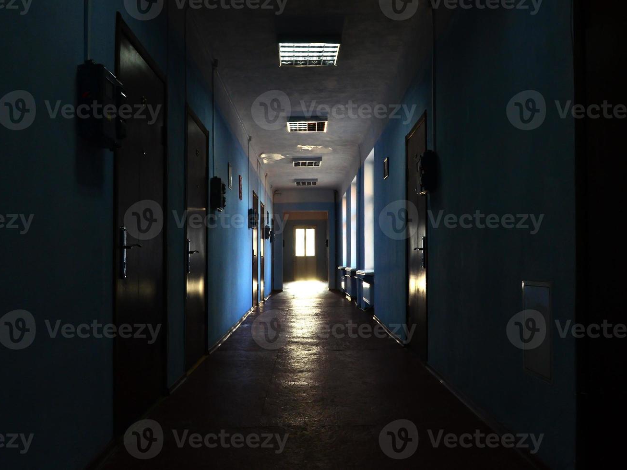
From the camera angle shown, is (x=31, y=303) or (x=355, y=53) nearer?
(x=31, y=303)

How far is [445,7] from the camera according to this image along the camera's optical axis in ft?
11.8

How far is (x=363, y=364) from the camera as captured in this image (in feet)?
14.2

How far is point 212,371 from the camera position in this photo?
4.03m

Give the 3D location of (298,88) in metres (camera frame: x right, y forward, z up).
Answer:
(-0.19, 5.90, 1.84)

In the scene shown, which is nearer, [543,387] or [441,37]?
[543,387]

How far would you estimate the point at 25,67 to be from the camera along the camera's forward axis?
1.63 m

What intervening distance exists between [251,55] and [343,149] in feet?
14.8

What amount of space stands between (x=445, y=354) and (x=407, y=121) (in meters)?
2.56

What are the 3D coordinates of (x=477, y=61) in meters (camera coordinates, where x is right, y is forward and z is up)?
(1.03, 2.98, 1.10)

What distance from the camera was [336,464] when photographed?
2.23 metres

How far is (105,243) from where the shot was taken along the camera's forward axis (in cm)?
233

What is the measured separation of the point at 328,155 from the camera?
962cm

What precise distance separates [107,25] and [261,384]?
2618 millimetres

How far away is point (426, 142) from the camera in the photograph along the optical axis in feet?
13.9

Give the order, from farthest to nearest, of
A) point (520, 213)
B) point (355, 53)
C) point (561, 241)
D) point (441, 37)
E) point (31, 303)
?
point (355, 53) > point (441, 37) > point (520, 213) > point (561, 241) > point (31, 303)

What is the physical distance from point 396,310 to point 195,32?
372 cm

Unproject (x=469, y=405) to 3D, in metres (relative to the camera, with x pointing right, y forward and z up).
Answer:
(1.01, 3.06, -1.11)

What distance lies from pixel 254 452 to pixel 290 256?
650 inches

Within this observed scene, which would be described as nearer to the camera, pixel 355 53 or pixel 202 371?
pixel 202 371

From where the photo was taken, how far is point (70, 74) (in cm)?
195

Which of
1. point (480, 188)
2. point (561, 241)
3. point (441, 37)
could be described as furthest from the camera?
point (441, 37)

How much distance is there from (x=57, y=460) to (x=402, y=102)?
4.60 m
